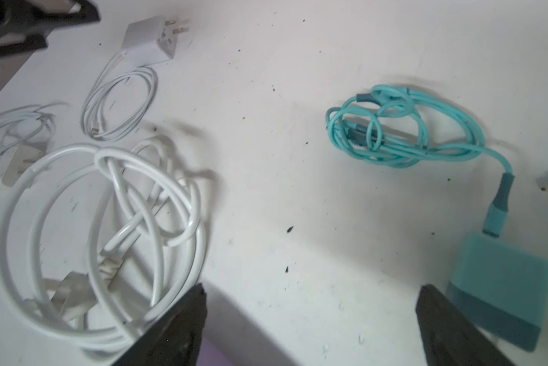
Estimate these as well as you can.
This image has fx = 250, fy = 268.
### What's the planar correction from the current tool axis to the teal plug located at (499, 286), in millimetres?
101 millimetres right, 34 millimetres down

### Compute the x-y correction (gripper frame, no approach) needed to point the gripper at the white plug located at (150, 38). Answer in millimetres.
197 millimetres left, 67 millimetres up

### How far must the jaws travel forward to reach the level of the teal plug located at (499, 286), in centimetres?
Approx. 3.1 centimetres

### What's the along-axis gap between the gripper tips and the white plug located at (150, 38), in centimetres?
Approx. 26.4 centimetres

